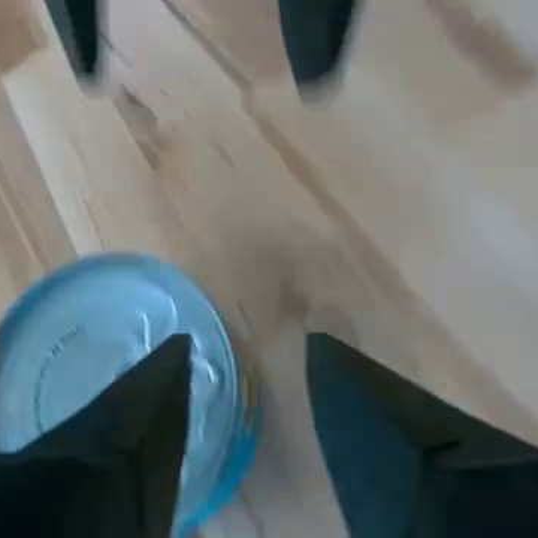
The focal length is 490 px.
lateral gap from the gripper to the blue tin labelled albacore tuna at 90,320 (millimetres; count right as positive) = -45
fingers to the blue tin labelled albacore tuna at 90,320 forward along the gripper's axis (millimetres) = 32
